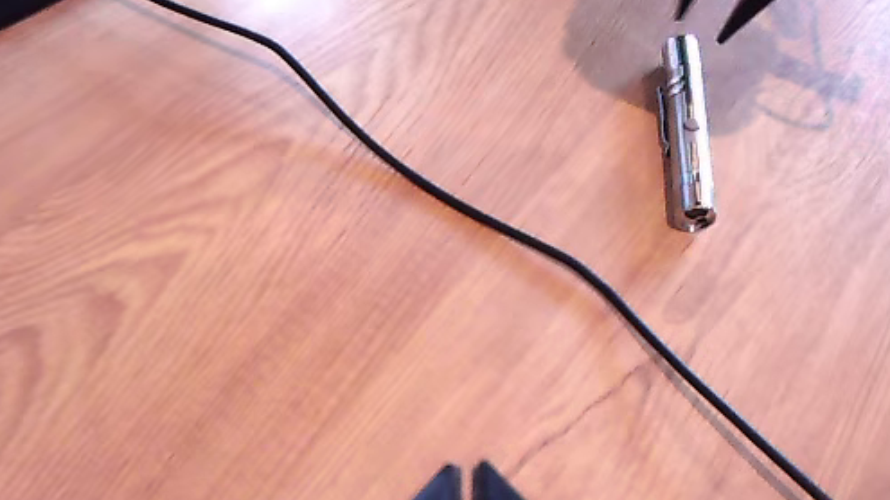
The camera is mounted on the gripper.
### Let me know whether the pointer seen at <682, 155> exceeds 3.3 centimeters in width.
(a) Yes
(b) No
b

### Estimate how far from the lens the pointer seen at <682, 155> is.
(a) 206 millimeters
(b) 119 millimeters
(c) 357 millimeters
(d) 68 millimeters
c

